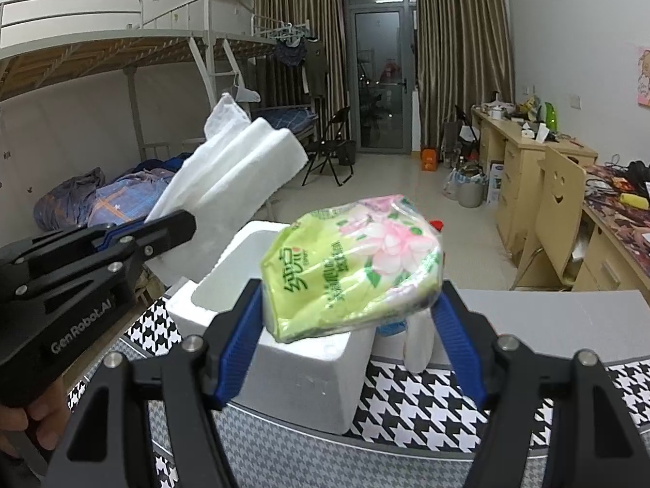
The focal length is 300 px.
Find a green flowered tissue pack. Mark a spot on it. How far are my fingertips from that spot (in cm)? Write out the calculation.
Where the fingertips would meet: pixel (351, 288), depth ~ 12.9 cm
Green flowered tissue pack: pixel (363, 262), depth ~ 10.9 cm
Ahead = object depth - fingertip depth = 10.9 - 12.9 = -2.0 cm
Right of the fingertips ~ 0.4 cm
Down from the fingertips ~ -1.6 cm
Straight-line distance = sqrt(ahead**2 + right**2 + down**2) = sqrt((-2.0)**2 + 0.4**2 + (-1.6)**2) = 2.6 cm
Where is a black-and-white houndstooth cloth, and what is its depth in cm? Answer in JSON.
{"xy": [403, 409], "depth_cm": 27.9}
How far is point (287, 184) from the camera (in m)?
3.06
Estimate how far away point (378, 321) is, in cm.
10.3
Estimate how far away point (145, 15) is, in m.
1.80
